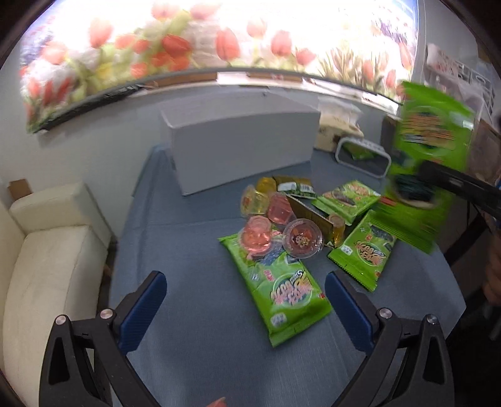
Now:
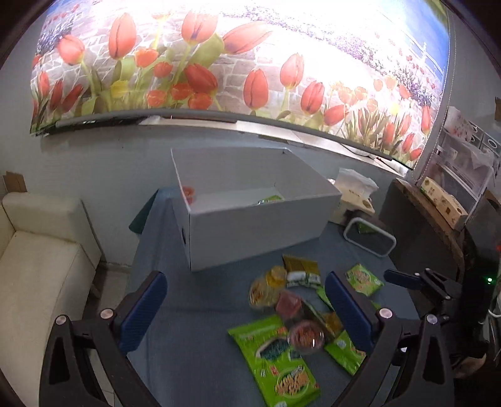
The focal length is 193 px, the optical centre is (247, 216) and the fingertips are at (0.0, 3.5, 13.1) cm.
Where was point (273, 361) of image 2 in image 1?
[268, 266]
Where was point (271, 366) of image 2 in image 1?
[265, 270]
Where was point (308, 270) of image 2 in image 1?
[299, 181]
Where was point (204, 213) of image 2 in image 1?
[186, 125]
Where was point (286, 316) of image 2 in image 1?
[279, 221]
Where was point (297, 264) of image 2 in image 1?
[287, 179]
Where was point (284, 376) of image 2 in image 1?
[281, 282]
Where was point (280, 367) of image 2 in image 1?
[276, 271]
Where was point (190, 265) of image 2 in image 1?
[181, 189]
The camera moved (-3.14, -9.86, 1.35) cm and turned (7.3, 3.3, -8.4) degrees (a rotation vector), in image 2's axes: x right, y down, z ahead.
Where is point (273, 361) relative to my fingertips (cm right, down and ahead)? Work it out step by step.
Match in image 1: (268, 266)
Lens distortion: too large to triangulate
Depth: about 18.9 cm
Right of the camera: about 3.3 cm
Down from the camera: about 18.2 cm
From the fingertips = (right, down, depth) - fingertips = (3.3, 18.2, 18.9) - (0.0, 3.5, 13.1) = (3.3, 14.7, 5.8) cm
Is that point where the fingertips would close? no
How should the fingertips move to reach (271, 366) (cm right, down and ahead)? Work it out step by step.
Match in image 1: (265, 270)
Lens distortion: too large to triangulate
Depth: about 18.4 cm
Right of the camera: about 2.9 cm
Down from the camera: about 18.6 cm
From the fingertips = (right, down, depth) - fingertips = (2.9, 18.6, 18.4) - (0.0, 3.5, 13.1) = (2.9, 15.1, 5.3) cm
Is that point where the fingertips would close? no
